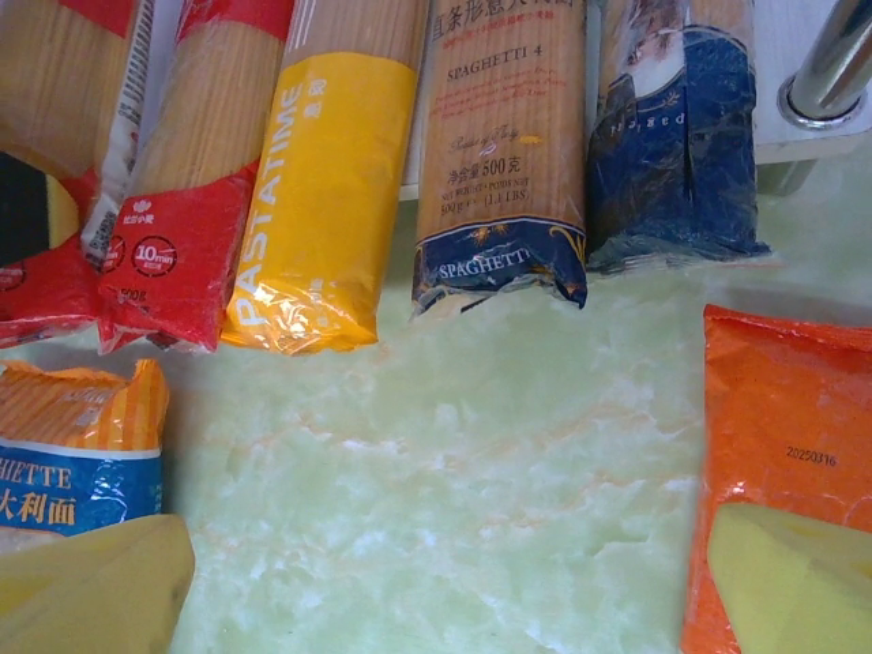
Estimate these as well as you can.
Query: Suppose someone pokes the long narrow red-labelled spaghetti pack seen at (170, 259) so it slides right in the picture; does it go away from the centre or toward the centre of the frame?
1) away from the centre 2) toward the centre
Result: 2
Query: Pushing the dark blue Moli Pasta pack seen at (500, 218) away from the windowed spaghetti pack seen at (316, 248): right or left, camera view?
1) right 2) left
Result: 1
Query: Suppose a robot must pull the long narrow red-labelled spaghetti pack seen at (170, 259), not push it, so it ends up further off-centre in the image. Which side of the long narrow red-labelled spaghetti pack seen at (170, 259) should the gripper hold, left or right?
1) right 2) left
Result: 2
